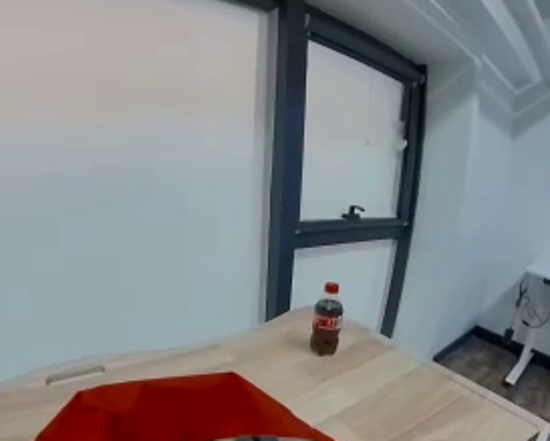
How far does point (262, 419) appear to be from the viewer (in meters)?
0.16

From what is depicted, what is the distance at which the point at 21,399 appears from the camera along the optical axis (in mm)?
371

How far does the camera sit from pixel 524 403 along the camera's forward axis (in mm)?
1320

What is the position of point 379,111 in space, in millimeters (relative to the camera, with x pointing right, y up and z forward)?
(500, 533, 1456)

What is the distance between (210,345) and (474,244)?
173.7 centimetres

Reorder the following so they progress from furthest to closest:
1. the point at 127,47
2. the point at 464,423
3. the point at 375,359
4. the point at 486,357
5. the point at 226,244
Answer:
1. the point at 486,357
2. the point at 226,244
3. the point at 127,47
4. the point at 375,359
5. the point at 464,423

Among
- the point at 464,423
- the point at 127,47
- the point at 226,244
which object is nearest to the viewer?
the point at 464,423

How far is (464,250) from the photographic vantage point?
160.4 cm

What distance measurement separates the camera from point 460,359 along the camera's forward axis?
71.20 inches

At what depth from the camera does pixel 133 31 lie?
804 millimetres

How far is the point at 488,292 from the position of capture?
212.3 centimetres

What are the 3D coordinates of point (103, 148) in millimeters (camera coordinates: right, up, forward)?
(-472, 221, 794)

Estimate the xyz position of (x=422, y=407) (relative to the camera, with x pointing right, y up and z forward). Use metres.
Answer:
(0.269, -0.317, 0.445)

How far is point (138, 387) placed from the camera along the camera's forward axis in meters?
0.15

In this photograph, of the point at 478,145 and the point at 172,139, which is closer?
the point at 172,139

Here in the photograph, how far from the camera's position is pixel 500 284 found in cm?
205.8

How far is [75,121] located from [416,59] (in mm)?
1548

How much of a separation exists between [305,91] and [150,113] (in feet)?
1.80

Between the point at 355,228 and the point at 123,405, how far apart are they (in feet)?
4.43

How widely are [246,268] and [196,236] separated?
0.802ft

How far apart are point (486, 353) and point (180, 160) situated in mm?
2387

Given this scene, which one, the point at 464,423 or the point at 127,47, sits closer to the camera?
the point at 464,423

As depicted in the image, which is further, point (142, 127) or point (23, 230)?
point (142, 127)
